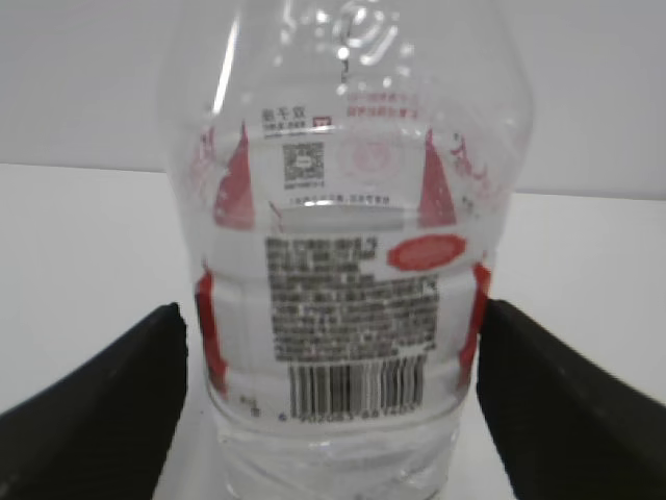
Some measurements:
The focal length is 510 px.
Operator: depth from camera for the surface at (187, 99)
A rough figure will do.
Robot: 0.36 m.
Operator: depth from camera for the surface at (511, 43)
A rough figure will do.
Robot: 0.33 m.
Operator: depth from camera for the surface at (574, 388)
A rough figure will do.
Robot: 0.08 m.
Operator: depth from camera for the surface at (637, 63)
A rough figure will do.
Robot: 0.32 m.
Operator: depth from camera for the surface at (366, 245)
A rough figure will do.
Robot: 0.08 m.
